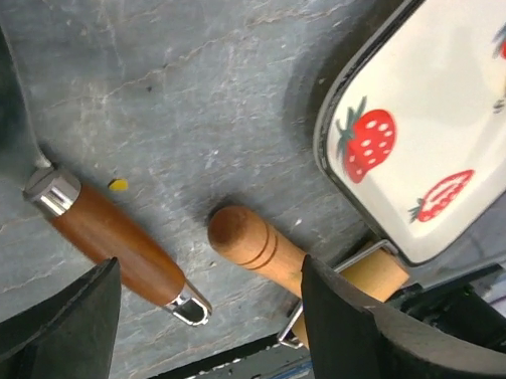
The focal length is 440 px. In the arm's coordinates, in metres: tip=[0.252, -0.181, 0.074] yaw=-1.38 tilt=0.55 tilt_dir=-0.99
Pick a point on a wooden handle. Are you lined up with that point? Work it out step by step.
Wooden handle: at (96, 225)
Where the gripper would land: (138, 172)
Offset right in the picture: about -0.027 m
Offset up in the picture: about -0.005 m
Picture right, in the arm's axes = (cos(yaw), sin(yaw)) = (cos(-1.38), sin(-1.38)) = (0.190, -0.982)
Picture up, in the arm's axes = (-sin(yaw), cos(yaw)) = (0.982, 0.190)
Move = offset right * picture right + offset up * picture up = -0.027 * (0.190, -0.982) + (-0.005) * (0.982, 0.190) = (-0.010, 0.026) m
Goal = tip + move = (0.252, -0.181) + (-0.010, 0.026) = (0.242, -0.155) m
Distance to move = sqrt((-0.010)^2 + 0.026^2) = 0.028 m
Lined up (within 0.02 m)? 0.028 >= 0.02, so no
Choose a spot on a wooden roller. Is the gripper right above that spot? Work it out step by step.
Wooden roller: at (249, 243)
Where the gripper would land: (138, 172)
Offset right in the picture: about 0.044 m
Offset up in the picture: about -0.044 m
Picture right, in the arm's axes = (cos(yaw), sin(yaw)) = (cos(-1.38), sin(-1.38)) = (0.190, -0.982)
Picture up, in the arm's axes = (-sin(yaw), cos(yaw)) = (0.982, 0.190)
Move = offset right * picture right + offset up * picture up = 0.044 * (0.190, -0.982) + (-0.044) * (0.982, 0.190) = (-0.035, -0.052) m
Goal = tip + move = (0.252, -0.181) + (-0.035, -0.052) = (0.217, -0.233) m
Distance to move = sqrt((-0.035)^2 + (-0.052)^2) = 0.063 m
Lined up (within 0.02 m)? 0.063 >= 0.02, so no
